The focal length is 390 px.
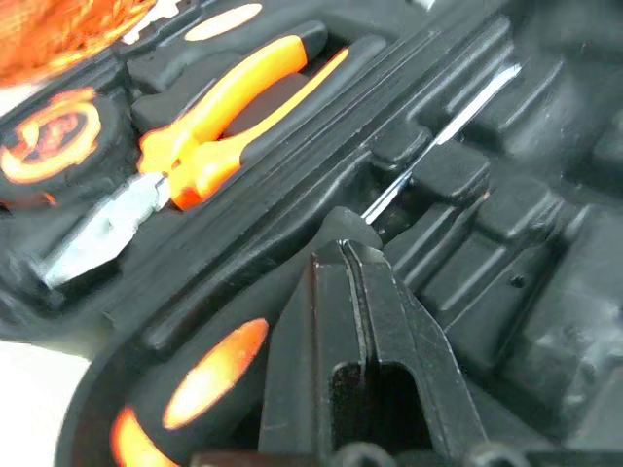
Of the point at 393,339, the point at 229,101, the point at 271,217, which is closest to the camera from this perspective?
the point at 393,339

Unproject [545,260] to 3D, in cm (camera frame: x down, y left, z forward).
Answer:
(0.6, -6.0, 9.7)

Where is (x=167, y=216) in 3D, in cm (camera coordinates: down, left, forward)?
(-0.6, 4.4, 11.5)

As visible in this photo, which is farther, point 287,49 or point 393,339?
point 287,49

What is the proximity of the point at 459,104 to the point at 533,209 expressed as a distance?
53mm

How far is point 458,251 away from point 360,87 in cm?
6.7

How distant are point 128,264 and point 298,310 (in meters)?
0.062

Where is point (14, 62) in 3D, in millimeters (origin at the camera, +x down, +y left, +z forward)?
(-104, 177, 221)

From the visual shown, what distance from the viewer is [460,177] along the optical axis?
0.359 feet

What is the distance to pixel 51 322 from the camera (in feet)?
0.348

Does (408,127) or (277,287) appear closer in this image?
(277,287)

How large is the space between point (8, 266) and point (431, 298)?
0.122 meters

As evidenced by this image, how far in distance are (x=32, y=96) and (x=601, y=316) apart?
229 millimetres

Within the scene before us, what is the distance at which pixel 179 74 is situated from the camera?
15.9 centimetres

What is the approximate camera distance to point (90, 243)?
0.374ft

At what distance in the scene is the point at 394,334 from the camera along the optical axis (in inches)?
2.45

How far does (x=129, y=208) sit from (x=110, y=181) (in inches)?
1.08

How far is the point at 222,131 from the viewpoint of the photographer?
0.144 metres

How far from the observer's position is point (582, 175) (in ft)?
0.406

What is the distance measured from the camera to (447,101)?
13.3cm

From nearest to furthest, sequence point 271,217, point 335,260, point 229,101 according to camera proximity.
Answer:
1. point 335,260
2. point 271,217
3. point 229,101

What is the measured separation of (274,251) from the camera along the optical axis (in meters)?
0.108

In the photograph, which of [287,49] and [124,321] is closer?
[124,321]
